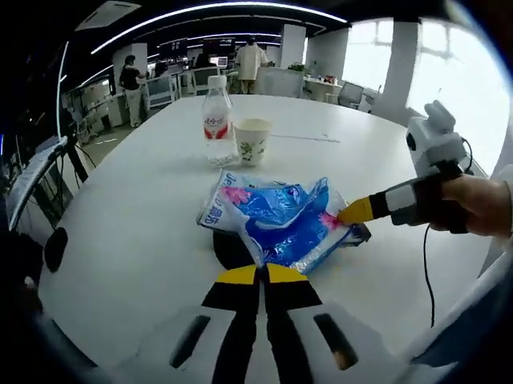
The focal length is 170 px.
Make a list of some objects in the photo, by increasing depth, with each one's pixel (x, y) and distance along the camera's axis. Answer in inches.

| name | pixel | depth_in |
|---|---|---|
| black round object | [231, 251] | 7.7 |
| clear plastic bottle | [217, 106] | 9.8 |
| paper cup | [252, 135] | 11.3 |
| office chair | [199, 76] | 77.9 |
| office chair | [159, 92] | 80.3 |
| office chair | [350, 95] | 91.5 |
| computer monitor | [220, 61] | 98.0 |
| green potted plant | [296, 66] | 110.8 |

